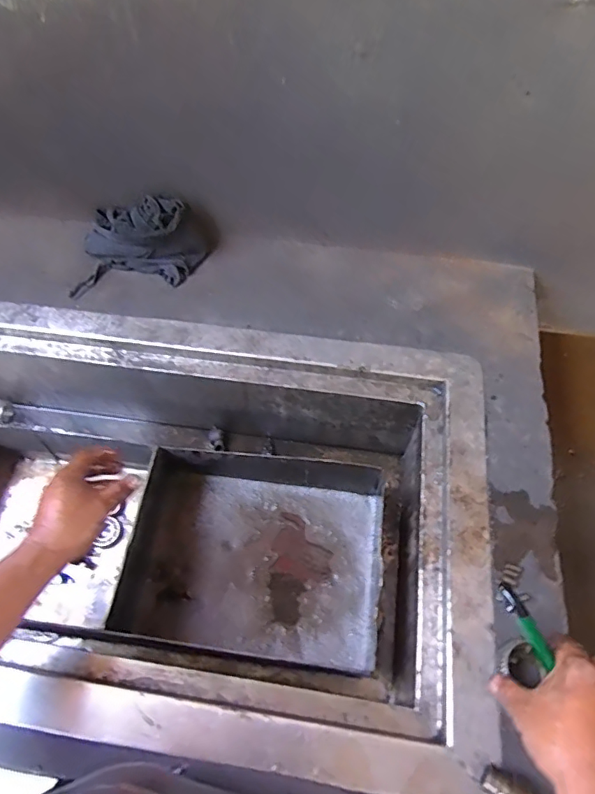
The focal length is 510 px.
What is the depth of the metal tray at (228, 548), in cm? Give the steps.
Opposite edges: (124, 562), (381, 560)
Real size ≈ 38.1 cm
Apparent size = √((381 - 124)² + (562 - 560)²) = 257 px
Distance from the camera = focal length × real size / apparent size = 510 × 38.1 / 257 = 75.6 cm
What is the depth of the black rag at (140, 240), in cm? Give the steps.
Opposite edges: (84, 248), (210, 234)
Real size ≈ 20.0 cm
Apparent size = √((210 - 84)² + (248 - 234)²) = 127 px
Distance from the camera = focal length × real size / apparent size = 510 × 20.0 / 127 = 80.3 cm
